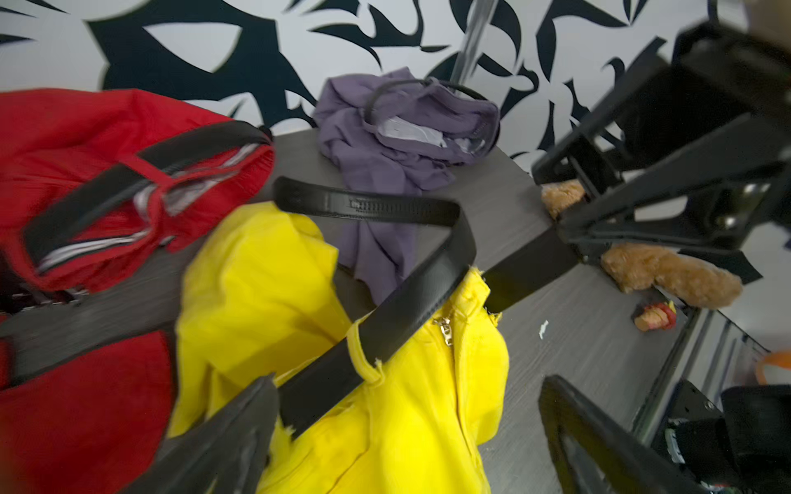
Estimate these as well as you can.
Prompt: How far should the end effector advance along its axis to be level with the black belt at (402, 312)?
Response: 9.7cm

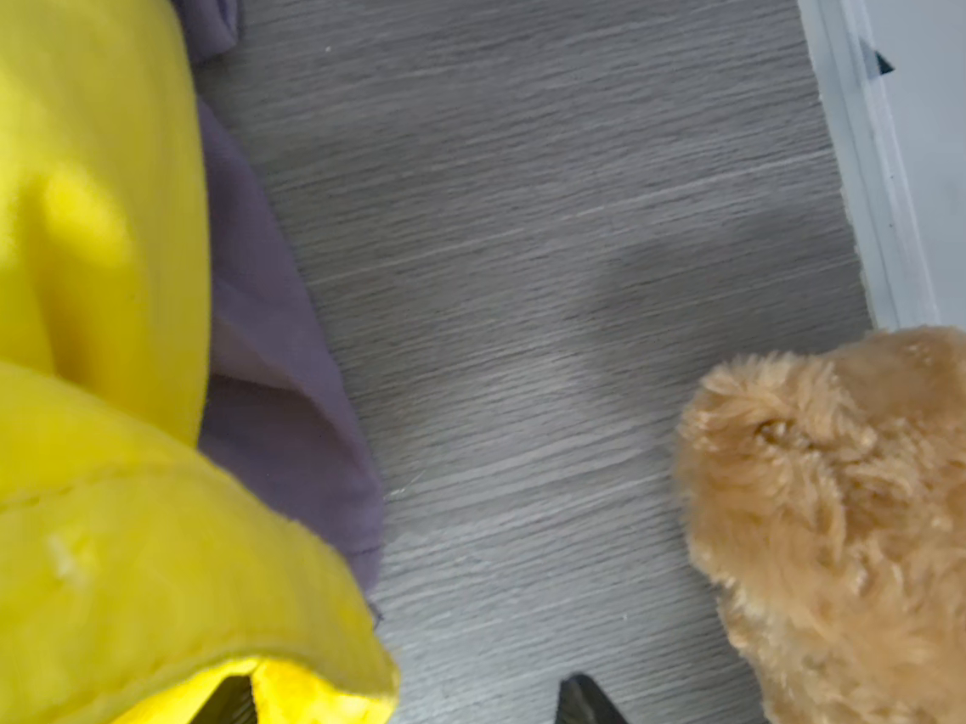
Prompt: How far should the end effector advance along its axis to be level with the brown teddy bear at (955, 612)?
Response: 2.5cm

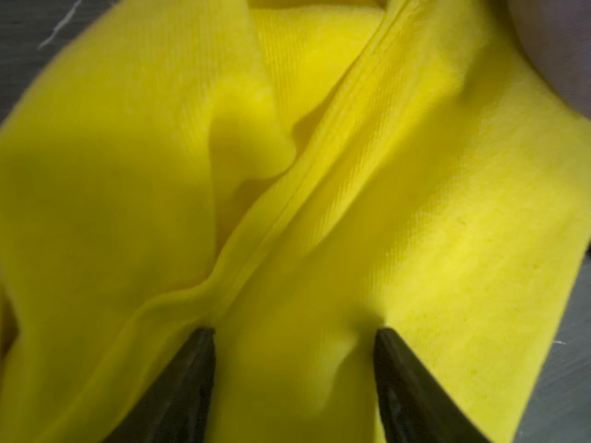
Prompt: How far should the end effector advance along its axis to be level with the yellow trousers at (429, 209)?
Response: 1.8cm

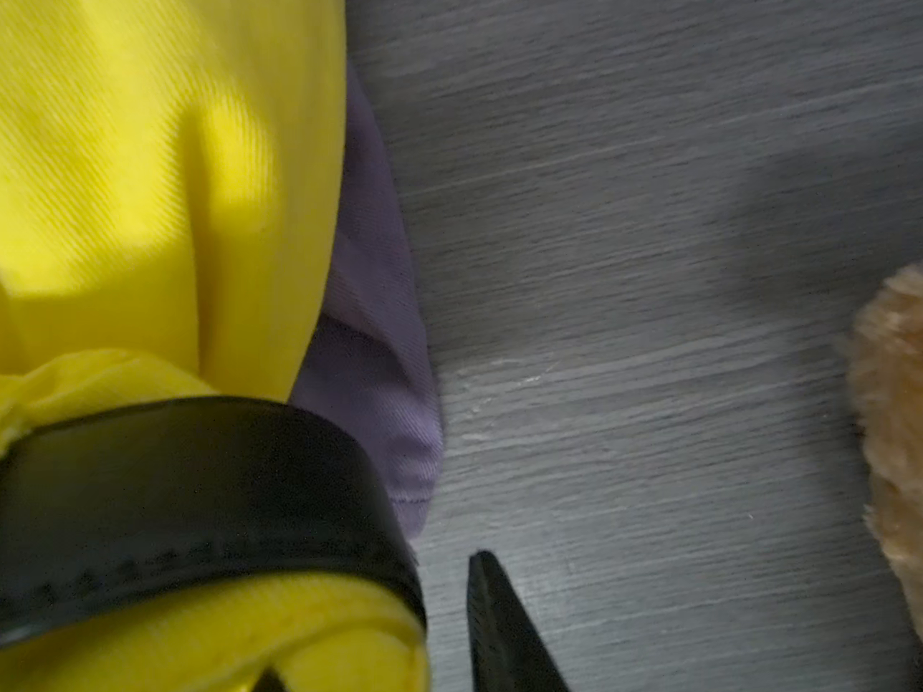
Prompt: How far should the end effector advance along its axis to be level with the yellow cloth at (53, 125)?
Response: 3.3cm

